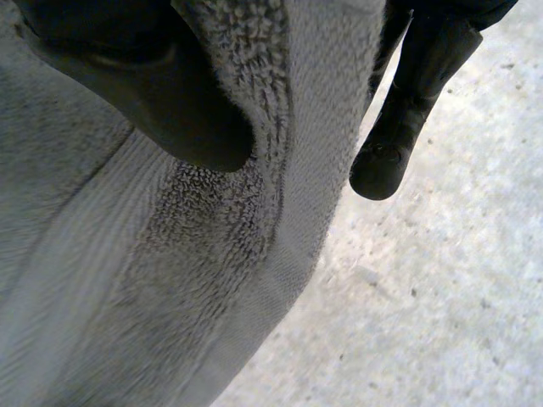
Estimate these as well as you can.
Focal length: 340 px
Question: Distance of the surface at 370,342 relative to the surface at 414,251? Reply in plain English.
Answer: About 15.8 cm, straight-line.

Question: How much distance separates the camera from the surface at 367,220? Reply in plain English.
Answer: Approximately 55.5 cm.

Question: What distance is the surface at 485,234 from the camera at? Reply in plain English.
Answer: The camera is 53.7 cm from the surface at 485,234.

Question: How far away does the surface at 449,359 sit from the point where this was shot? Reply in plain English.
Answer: Approximately 48.8 cm.

